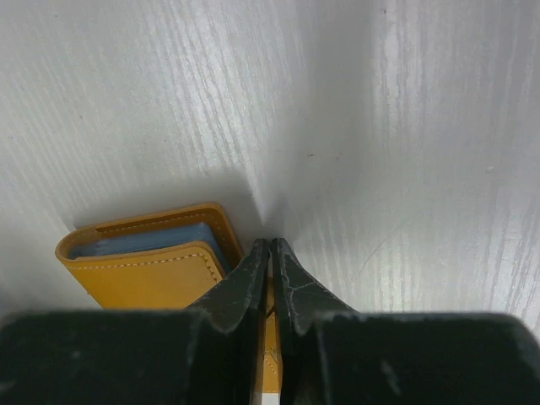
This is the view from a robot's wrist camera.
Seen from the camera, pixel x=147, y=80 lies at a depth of 11.8 cm.
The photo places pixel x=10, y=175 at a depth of 14.8 cm.
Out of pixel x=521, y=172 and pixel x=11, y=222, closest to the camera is pixel x=521, y=172.
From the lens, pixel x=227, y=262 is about 15.1 cm away.
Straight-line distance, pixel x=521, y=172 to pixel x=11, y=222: 20.5 cm.
